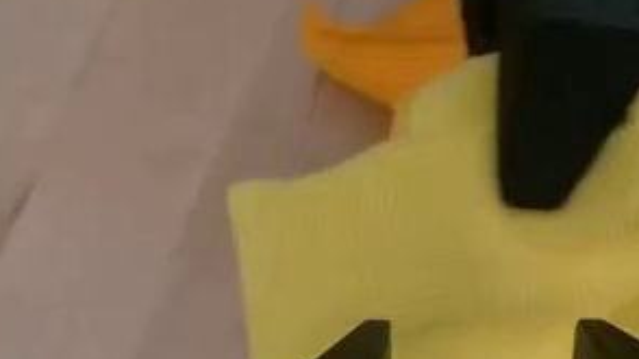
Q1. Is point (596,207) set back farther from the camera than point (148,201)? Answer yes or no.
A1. no

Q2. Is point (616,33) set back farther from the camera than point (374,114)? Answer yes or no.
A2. no

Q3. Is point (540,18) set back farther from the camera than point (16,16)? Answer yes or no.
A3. no

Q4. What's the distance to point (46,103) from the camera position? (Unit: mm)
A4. about 226 millimeters

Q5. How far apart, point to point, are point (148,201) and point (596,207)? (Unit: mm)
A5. about 132 millimeters

